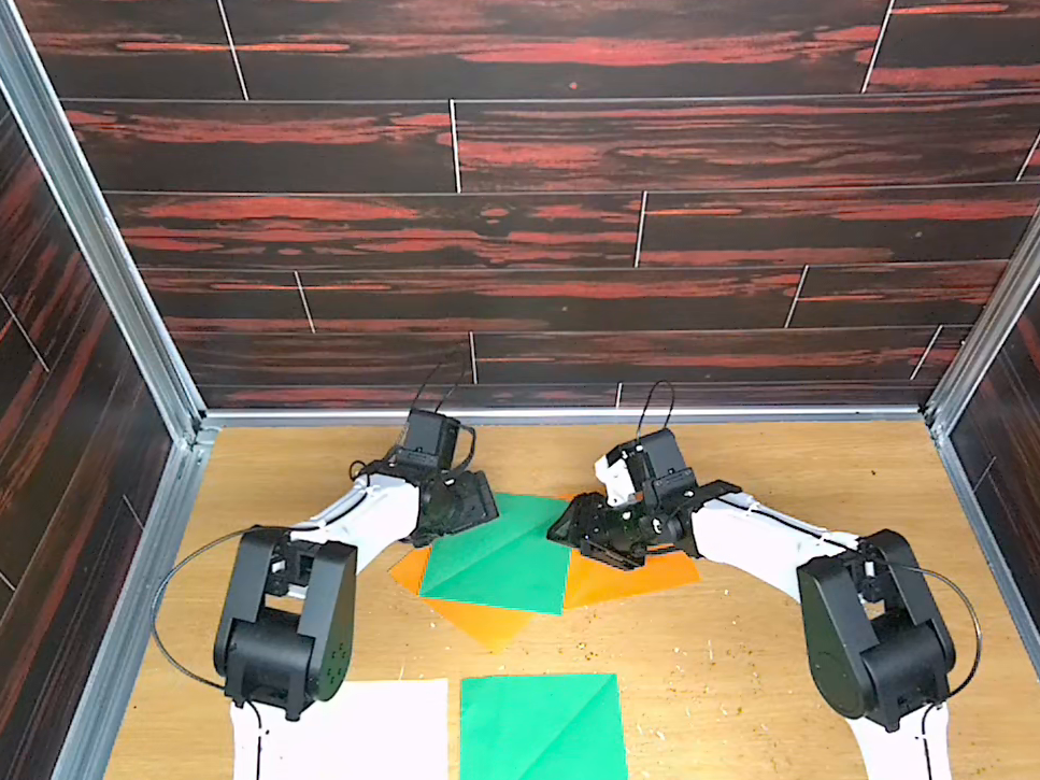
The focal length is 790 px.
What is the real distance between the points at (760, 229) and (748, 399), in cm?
32.8
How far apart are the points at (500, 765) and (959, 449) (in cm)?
88.1
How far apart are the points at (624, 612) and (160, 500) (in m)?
0.714
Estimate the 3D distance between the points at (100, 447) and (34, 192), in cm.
31.2
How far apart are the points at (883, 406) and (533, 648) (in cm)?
72.4
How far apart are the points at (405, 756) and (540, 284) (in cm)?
62.1
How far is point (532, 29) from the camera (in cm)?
81.0
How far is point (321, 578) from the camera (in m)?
0.610
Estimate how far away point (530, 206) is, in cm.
97.3
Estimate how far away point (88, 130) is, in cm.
90.9
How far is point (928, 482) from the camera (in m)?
1.168
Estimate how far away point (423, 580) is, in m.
1.038
